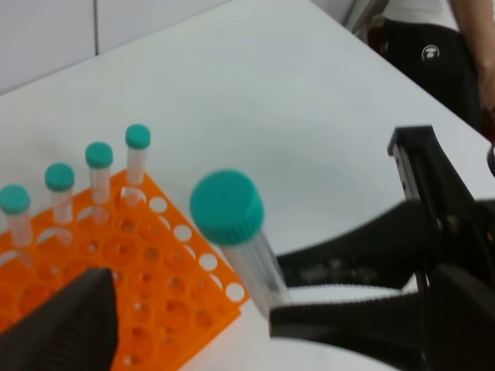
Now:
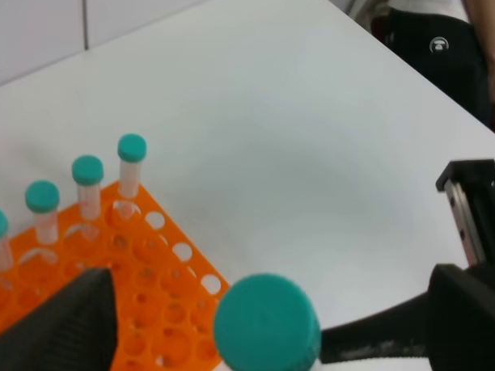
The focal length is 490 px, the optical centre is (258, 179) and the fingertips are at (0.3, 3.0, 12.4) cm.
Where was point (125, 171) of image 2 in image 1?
[132, 159]
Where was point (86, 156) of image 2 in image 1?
[98, 142]
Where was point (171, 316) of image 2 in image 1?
[172, 289]
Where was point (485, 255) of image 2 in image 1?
[420, 197]
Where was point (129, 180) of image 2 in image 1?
[136, 168]
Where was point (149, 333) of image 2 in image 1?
[153, 305]
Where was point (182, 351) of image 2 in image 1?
[183, 321]
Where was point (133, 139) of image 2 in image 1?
[139, 128]
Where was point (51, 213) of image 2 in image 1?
[67, 194]
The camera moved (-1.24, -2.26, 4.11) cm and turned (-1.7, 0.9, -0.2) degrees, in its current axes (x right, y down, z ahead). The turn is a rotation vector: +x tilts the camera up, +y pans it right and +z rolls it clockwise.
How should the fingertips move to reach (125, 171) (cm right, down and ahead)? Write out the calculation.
In image 1: (132, 159)
Lens distortion: small
With the camera's turn undone = (132, 159) rotated by (1.7, -0.9, 0.2) degrees = (124, 144)
Parallax in y = 144 − 171 = -27 px
Pixels from centre = 144 − 179 = -35 px
Depth = (focal length × move down − pixels from centre × move ahead) ÷ parallax = (490 × (-2.26) − (-35) × 4.11) ÷ (-27) = (-1107.4 − (-143.85)) ÷ (-27) = -963.55 ÷ (-27) = 35.7 cm
Right of the camera = (x − centre x) × depth ÷ focal length = (125 − 258) × 35.7 ÷ 490 = -9.7 cm
Down from the camera = (y − centre y) × depth ÷ focal length = (171 − 179) × 35.7 ÷ 490 = -0.6 cm
Offset = (right, down, depth) − fingertips = (-9.7, -0.6, 35.7) − (0.3, 3.0, 12.4) = (-10.0, -3.6, 23.3) cm
Between the fingers? no
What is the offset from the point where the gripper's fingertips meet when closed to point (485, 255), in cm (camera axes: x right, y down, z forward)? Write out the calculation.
In image 1: (420, 197)
Lens distortion: small
With the camera's turn undone = (420, 197) rotated by (1.7, -0.9, 0.2) degrees = (411, 183)
Parallax in x = 411 − 485 = -74 px
Pixels from centre = 411 − 258 = 153 px
Depth = (focal length × move right − pixels from centre × move ahead) ÷ parallax = (490 × (-1.24) − 153 × 4.11) ÷ (-74) = (-607.6 − 628.83) ÷ (-74) = -1236.43 ÷ (-74) = 16.7 cm
Right of the camera = (x − centre x) × depth ÷ focal length = (485 − 258) × 16.7 ÷ 490 = 7.7 cm
Down from the camera = (y − centre y) × depth ÷ focal length = (255 − 179) × 16.7 ÷ 490 = 2.6 cm
Offset = (right, down, depth) − fingertips = (7.7, 2.6, 16.7) − (0.3, 3.0, 12.4) = (7.4, -0.4, 4.3) cm
Between the fingers? no
